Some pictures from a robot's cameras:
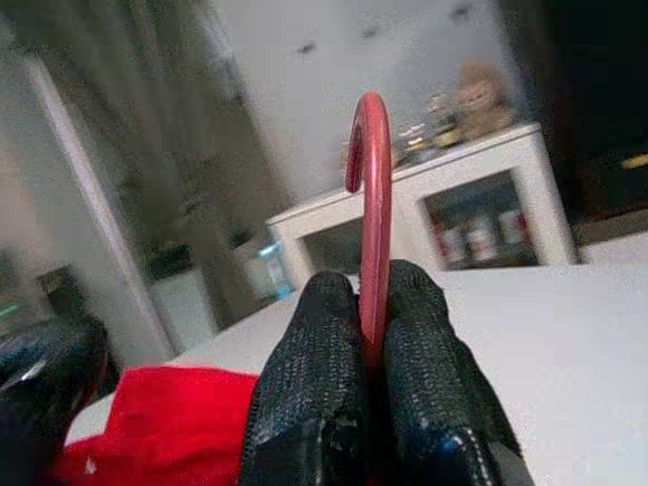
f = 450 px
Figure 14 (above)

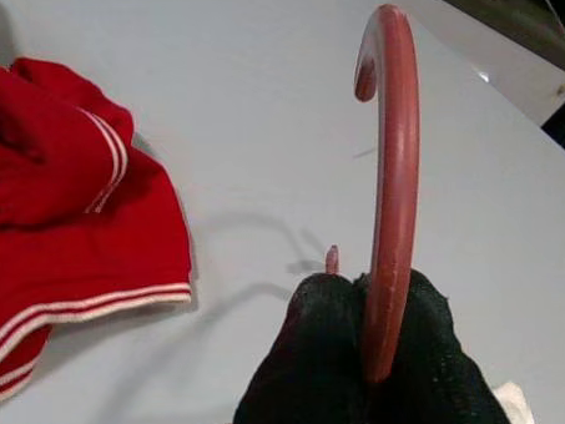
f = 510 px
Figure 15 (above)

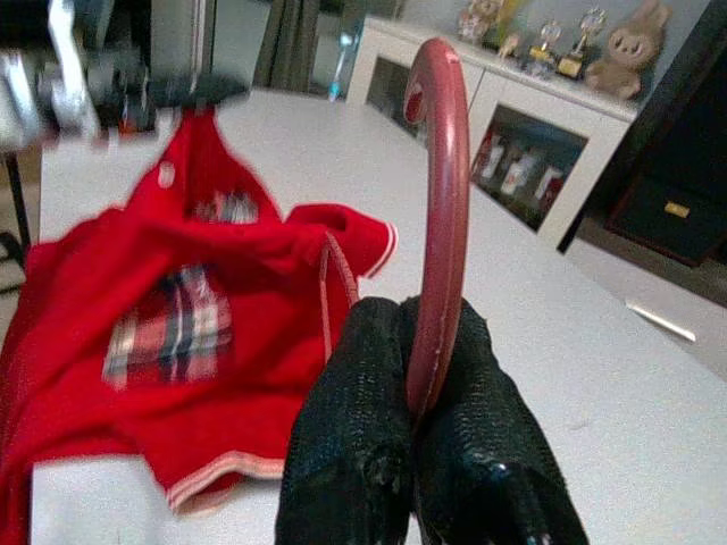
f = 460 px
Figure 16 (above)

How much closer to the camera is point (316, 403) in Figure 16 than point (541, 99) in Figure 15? 1.061 metres.
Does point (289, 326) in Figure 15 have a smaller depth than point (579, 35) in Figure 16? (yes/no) Yes.
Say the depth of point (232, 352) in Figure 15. Approx. 0.252 metres.
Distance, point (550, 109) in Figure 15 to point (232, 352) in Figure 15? Approx. 1.135 metres.
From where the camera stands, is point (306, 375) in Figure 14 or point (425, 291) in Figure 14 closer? Point (306, 375) in Figure 14.
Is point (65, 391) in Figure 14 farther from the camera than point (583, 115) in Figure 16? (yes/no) No.
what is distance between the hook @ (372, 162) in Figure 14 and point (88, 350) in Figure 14 Approx. 0.090 metres.
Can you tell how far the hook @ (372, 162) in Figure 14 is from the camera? Approx. 0.076 metres.
